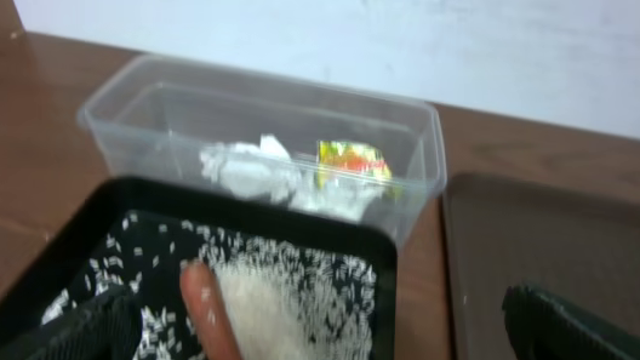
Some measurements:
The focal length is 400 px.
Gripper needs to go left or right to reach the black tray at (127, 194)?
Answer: left
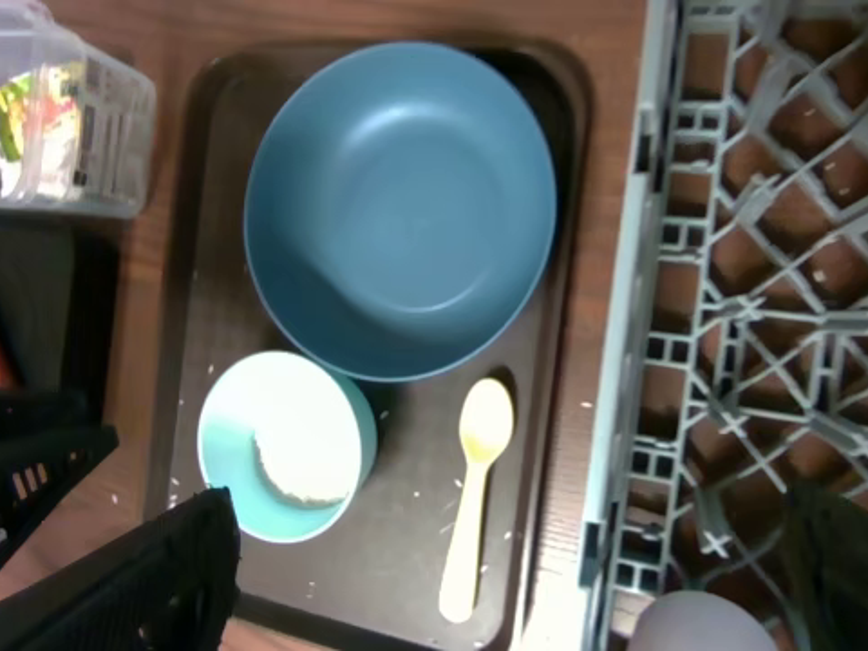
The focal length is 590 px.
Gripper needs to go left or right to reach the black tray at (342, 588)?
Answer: left
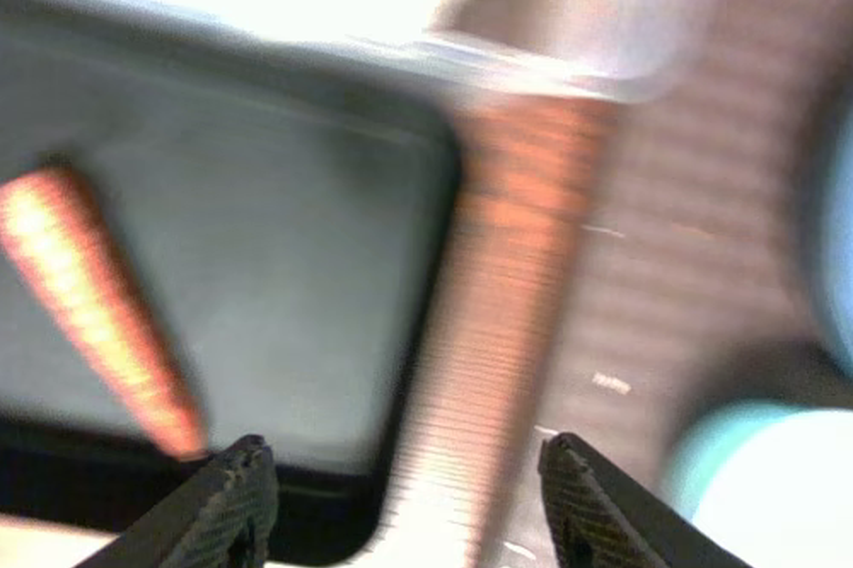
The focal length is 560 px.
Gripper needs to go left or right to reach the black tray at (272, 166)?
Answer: left
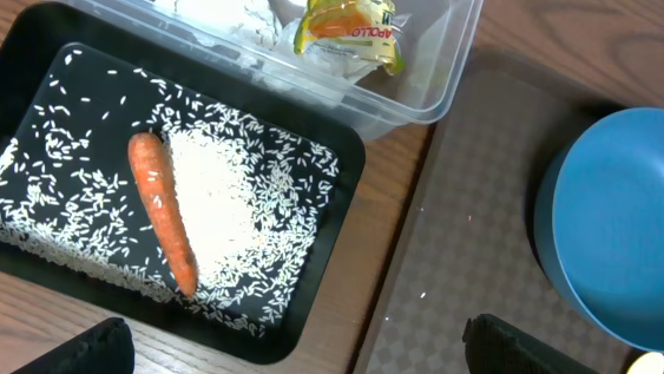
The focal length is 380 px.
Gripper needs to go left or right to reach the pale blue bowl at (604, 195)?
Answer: right
